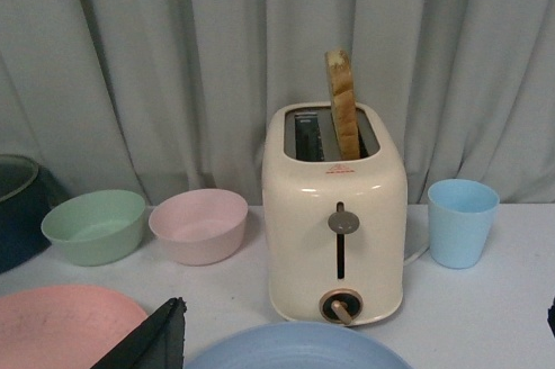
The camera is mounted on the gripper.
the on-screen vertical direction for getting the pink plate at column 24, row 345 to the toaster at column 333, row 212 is up
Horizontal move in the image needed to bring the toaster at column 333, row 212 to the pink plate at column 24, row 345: left.
